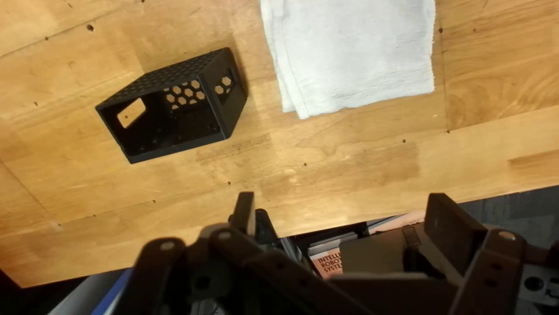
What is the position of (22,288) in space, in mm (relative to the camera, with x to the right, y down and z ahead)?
(-681, 340, 845)

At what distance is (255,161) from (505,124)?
1.263ft

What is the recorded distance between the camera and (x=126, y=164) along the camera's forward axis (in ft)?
1.829

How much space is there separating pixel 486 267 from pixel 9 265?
3.096 feet

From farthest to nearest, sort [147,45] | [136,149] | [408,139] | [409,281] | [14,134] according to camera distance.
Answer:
[14,134]
[408,139]
[147,45]
[136,149]
[409,281]

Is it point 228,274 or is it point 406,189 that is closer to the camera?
point 228,274

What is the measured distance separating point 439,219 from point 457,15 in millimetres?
363

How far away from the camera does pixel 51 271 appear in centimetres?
72.4

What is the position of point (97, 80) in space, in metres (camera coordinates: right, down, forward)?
(-0.275, -0.119, 0.482)

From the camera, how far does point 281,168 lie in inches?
21.35

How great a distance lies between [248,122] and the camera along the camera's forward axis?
0.502 meters

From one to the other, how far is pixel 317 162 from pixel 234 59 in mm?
210

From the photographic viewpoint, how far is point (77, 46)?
45.7cm

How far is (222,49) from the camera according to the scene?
427 mm

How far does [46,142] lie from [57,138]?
0.023 m

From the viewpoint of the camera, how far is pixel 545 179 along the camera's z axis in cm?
51.8

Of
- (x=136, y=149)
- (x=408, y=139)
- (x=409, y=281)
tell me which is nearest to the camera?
(x=409, y=281)

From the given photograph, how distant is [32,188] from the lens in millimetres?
600

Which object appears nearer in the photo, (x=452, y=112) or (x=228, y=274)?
(x=228, y=274)

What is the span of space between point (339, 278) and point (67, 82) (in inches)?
21.21

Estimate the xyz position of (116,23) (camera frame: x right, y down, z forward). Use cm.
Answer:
(-22.4, -18.5, 43.7)

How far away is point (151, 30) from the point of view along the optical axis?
43.9cm

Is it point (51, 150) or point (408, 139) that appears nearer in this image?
point (408, 139)
